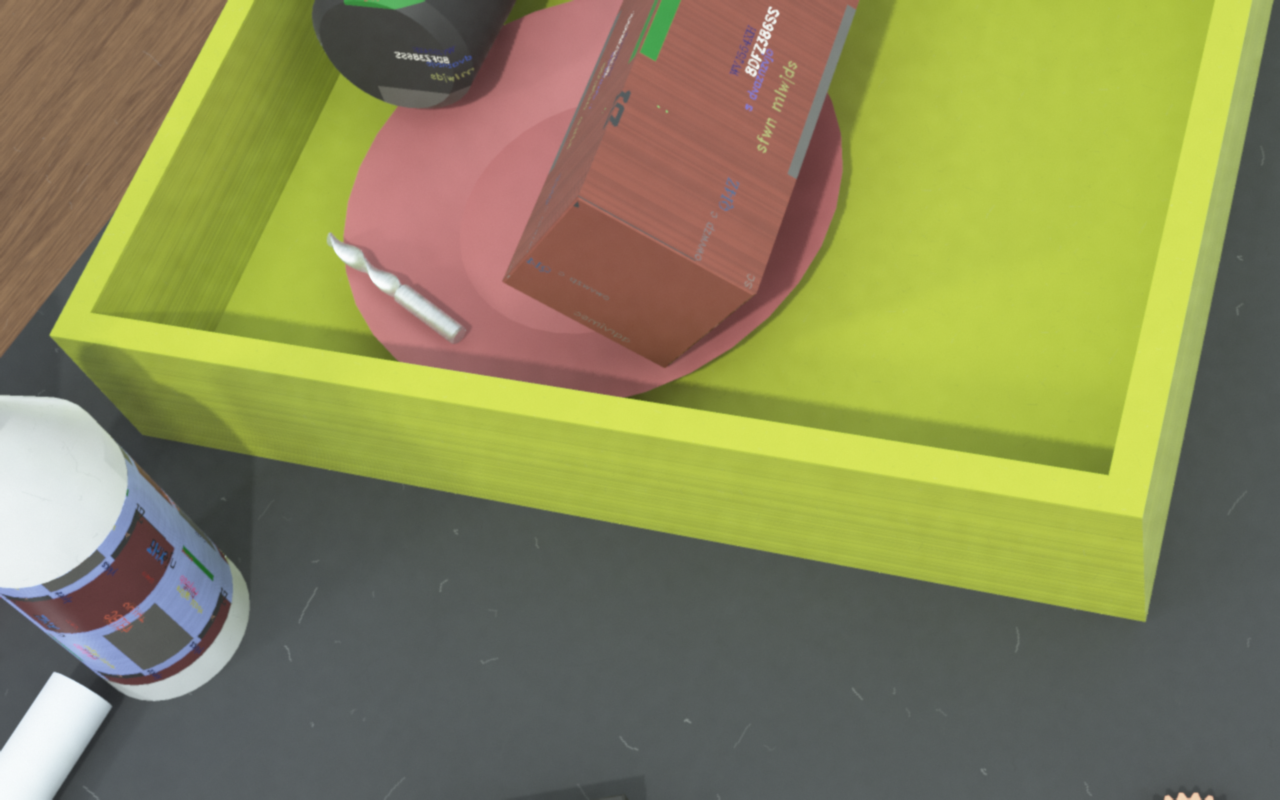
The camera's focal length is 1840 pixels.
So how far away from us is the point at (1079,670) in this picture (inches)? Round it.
24
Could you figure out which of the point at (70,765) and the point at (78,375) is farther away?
point at (78,375)
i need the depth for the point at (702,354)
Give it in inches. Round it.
27
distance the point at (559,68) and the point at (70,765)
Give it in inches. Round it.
13
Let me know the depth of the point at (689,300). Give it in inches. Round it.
25
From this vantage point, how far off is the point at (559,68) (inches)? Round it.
31
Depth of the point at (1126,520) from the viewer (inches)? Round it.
22
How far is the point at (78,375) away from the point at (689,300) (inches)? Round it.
12
